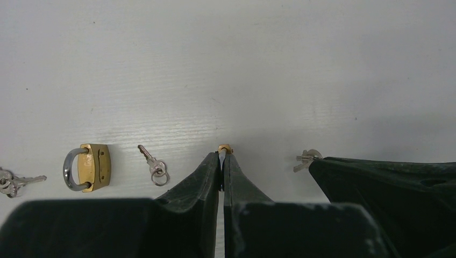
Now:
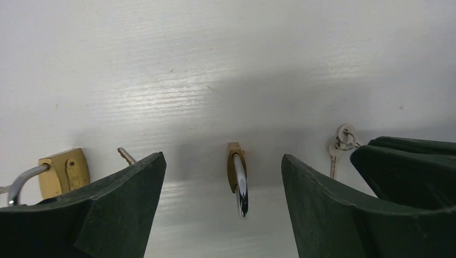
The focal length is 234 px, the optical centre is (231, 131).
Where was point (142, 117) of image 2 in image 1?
[160, 121]
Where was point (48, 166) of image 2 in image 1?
[87, 150]
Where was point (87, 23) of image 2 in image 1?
[124, 50]
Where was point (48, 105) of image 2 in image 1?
[84, 109]
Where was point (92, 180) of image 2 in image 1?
[112, 172]
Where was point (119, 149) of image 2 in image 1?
[139, 146]
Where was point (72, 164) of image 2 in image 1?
[102, 153]
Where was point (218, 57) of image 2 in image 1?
[221, 78]
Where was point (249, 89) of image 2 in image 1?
[243, 102]
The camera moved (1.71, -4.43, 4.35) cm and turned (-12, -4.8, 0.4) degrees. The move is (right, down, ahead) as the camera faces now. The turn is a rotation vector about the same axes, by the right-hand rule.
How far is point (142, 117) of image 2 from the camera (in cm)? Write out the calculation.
Match in image 1: (160, 121)
Lens distortion: small
Corrected for the turn = (160, 121) rotated by (12, 4.8, -0.4) degrees = (179, 72)
Shift in y = 72 - 117 = -45 px
Pixels from centre = 72 - 131 = -59 px
Depth = (focal length * move down - pixels from centre * move ahead) / shift = (234 * (-4.43) - (-59) * 4.35) / (-45) = (-1036.62 - (-256.65)) / (-45) = -779.97 / (-45) = 17.3 cm
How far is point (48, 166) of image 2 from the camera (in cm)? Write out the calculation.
Match in image 1: (87, 150)
Lens distortion: small
Corrected for the turn = (87, 150) rotated by (12, 4.8, -0.4) degrees = (112, 102)
Shift in x = 112 - 48 = 64 px
Pixels from centre = 112 - 231 = -119 px
Depth = (focal length * move right - pixels from centre * move ahead) / shift = (234 * 1.71 - (-119) * 4.35) / 64 = (400.14 - (-517.65)) / 64 = 917.79 / 64 = 14.3 cm
